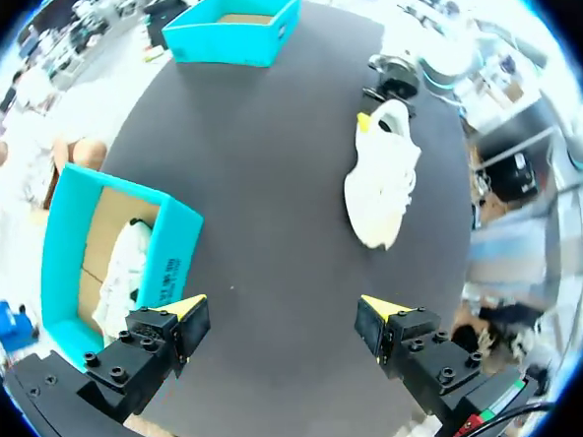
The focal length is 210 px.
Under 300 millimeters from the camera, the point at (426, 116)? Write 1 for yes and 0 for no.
0
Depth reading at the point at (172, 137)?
It's roughly 376 millimeters from the lens.
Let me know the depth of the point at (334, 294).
Maybe 356 millimeters.
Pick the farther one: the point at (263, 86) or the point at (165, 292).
The point at (263, 86), it's more distant.
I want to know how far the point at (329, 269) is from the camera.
Estimated at 364 millimeters.
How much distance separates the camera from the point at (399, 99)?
Approximately 346 millimeters.
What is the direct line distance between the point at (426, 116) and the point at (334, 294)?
That's roughly 560 millimeters.
